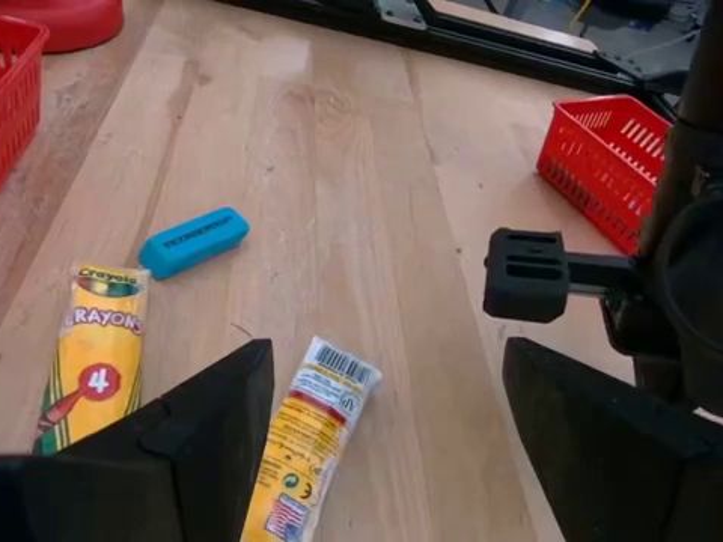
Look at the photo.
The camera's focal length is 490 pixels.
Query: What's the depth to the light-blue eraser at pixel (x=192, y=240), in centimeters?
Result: Looks like 25.4 centimeters.
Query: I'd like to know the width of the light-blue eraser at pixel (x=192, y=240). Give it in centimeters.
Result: roughly 2.4 centimeters
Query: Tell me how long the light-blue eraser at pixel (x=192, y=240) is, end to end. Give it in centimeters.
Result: 6.0 centimeters.
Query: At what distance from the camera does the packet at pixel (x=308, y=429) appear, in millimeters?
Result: It's about 193 millimeters away.
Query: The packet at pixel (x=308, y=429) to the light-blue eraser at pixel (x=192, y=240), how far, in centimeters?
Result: Estimated: 11.9 centimeters.
